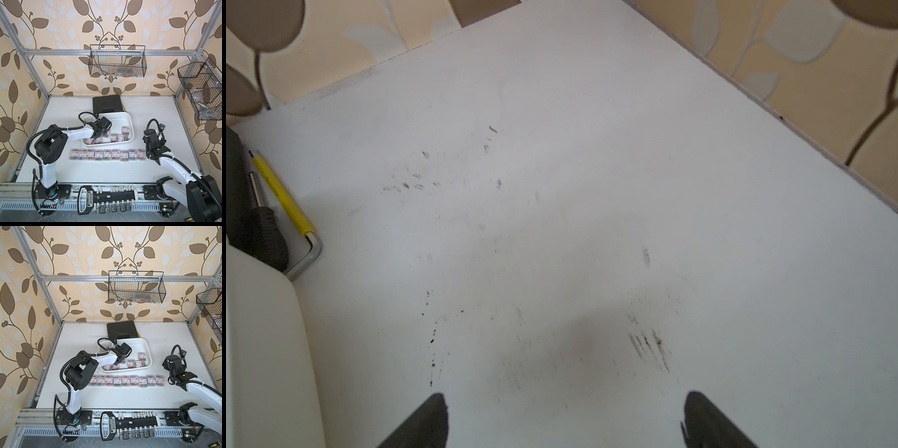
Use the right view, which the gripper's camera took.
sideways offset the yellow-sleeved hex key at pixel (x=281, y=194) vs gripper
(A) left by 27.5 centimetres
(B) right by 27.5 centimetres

A

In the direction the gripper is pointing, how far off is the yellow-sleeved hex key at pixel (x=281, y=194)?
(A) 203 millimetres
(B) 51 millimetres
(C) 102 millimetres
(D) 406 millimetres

A

